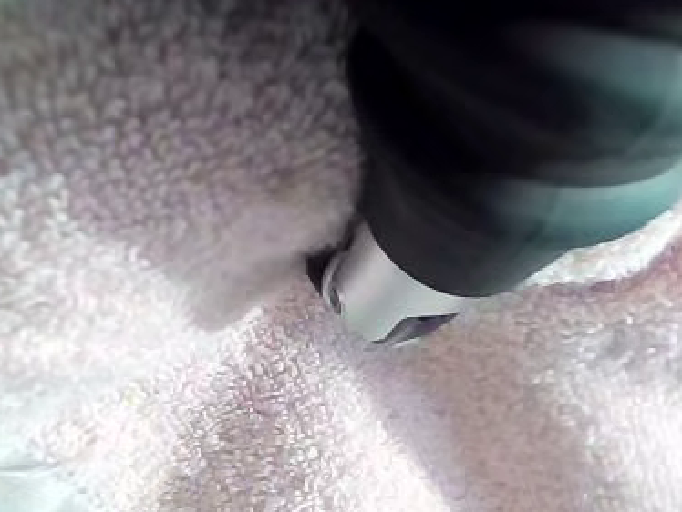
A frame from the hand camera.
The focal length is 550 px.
Distance of the point at [347, 22] relative to the pink towel at pixel [39, 183] in mm?
Answer:
57 millimetres
Give me the depth of the pink towel at pixel [39, 183]. Measure in mm.
Answer:
92 millimetres
In this picture, how far from the camera is the point at [340, 81] in mm?
Answer:
88 millimetres
How much farther away does the point at [307, 425] sit than the point at [48, 143] in mm?
Answer:
28 millimetres
Who's closer to the camera, the point at [347, 22] or the point at [283, 427]?
Answer:
the point at [347, 22]
What distance is the point at [103, 434] from the camera at in mm?
Answer:
120 millimetres
is the camera less than 200 millimetres away from the point at [55, 161]
Answer:
yes
